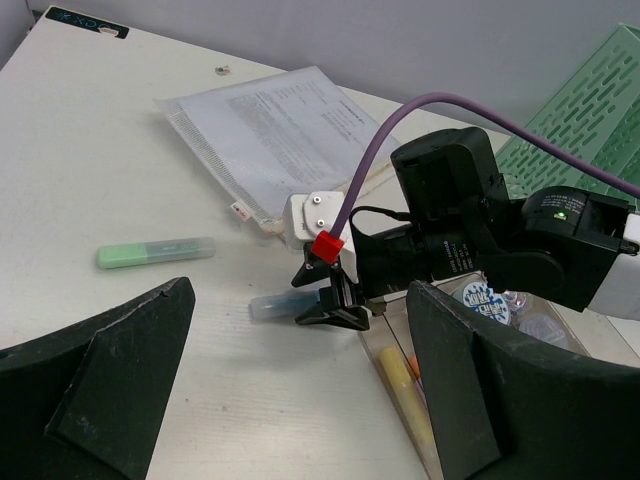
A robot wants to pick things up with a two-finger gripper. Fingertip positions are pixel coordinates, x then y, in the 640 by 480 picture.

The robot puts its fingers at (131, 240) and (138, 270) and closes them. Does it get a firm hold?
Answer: Yes

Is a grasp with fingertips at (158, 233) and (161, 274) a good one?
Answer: Yes

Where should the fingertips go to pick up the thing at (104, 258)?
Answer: [[157, 237], [162, 270]]

